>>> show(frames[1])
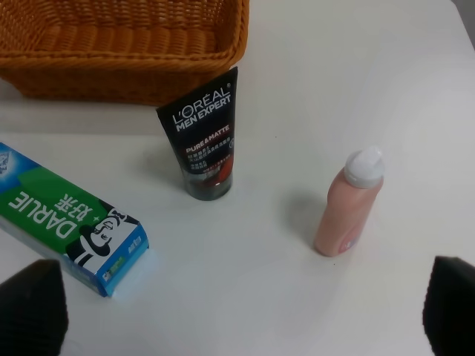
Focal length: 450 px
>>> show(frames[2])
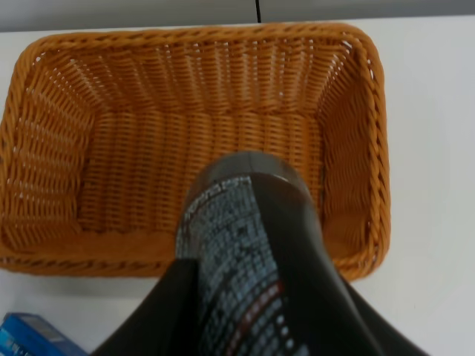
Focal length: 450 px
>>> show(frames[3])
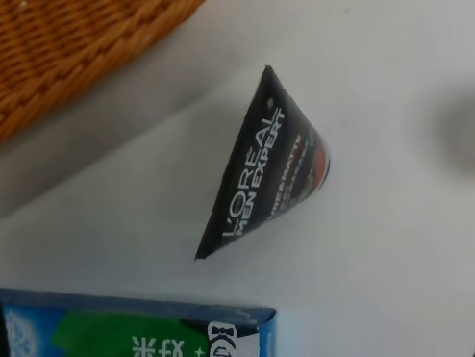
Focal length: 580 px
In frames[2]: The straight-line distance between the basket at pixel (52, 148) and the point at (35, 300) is 13.8 centimetres.
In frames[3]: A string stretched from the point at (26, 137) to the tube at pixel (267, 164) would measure 21.4 centimetres.
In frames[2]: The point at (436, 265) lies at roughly 37.8 centimetres from the camera.
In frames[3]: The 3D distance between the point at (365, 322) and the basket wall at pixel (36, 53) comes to 25.6 centimetres.
